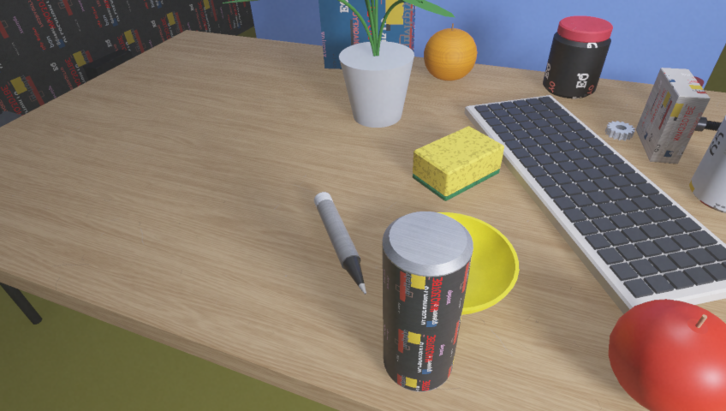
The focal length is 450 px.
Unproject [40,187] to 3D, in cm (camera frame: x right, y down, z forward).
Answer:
(-38.5, -2.1, 54.1)

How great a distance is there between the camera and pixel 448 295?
261 mm

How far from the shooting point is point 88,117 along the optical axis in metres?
0.673

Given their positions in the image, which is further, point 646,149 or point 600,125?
point 600,125

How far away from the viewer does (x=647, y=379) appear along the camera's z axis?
285 mm

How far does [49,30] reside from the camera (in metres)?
2.159

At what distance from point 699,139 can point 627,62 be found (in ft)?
1.389

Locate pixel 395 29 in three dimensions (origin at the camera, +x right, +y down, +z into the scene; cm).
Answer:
(5.2, -27.9, 71.8)

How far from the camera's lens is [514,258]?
387 millimetres

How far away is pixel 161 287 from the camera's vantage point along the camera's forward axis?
41.6cm

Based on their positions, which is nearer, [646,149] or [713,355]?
[713,355]

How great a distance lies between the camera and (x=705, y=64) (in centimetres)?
87.8

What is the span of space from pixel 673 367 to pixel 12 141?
78.3cm

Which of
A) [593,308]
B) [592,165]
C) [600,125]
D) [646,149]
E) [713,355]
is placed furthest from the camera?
[600,125]

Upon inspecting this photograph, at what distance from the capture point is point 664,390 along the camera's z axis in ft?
0.913

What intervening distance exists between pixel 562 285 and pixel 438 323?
18.2 cm

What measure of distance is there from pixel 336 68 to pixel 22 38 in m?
2.051

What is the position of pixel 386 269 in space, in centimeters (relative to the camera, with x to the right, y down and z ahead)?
(1.4, 3.8, 26.7)

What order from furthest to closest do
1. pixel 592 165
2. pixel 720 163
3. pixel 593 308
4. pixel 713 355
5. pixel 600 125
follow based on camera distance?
pixel 600 125
pixel 592 165
pixel 720 163
pixel 593 308
pixel 713 355

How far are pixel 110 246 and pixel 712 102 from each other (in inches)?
31.53

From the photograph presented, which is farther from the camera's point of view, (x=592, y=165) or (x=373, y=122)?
(x=373, y=122)

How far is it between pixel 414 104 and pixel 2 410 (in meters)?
1.356

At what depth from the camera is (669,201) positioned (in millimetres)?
458
